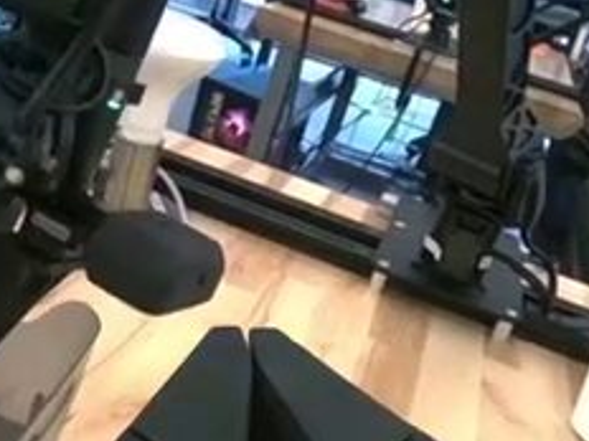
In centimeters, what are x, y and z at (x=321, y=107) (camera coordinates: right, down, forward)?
(8.9, -42.2, 311.6)

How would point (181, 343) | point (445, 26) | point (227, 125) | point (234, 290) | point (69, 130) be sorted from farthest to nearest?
point (227, 125) → point (445, 26) → point (234, 290) → point (181, 343) → point (69, 130)

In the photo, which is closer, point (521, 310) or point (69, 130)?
point (69, 130)

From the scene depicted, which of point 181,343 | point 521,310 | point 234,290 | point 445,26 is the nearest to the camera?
point 181,343

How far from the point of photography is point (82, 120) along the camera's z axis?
0.321m

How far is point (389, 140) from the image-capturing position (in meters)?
3.348

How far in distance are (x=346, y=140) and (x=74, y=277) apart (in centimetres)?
276.8

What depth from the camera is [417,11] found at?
2.307m

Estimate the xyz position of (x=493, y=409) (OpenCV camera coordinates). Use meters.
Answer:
(0.136, 0.131, 0.597)

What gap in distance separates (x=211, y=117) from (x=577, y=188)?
1144mm

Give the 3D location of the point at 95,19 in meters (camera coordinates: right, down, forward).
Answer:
(-0.075, -0.076, 0.303)

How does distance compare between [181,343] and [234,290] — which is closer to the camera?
[181,343]

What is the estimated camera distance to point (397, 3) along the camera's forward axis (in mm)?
2321

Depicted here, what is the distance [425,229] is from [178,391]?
708 millimetres

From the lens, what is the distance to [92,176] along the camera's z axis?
33.5 centimetres

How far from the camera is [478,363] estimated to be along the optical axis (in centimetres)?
65.3

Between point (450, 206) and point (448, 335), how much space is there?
108mm

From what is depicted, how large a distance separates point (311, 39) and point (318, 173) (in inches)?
36.08

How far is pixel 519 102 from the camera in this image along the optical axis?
64.0cm

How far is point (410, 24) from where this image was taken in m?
2.186

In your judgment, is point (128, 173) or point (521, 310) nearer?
point (128, 173)

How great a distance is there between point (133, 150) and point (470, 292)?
306 mm

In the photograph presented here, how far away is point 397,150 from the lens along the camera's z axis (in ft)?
10.871
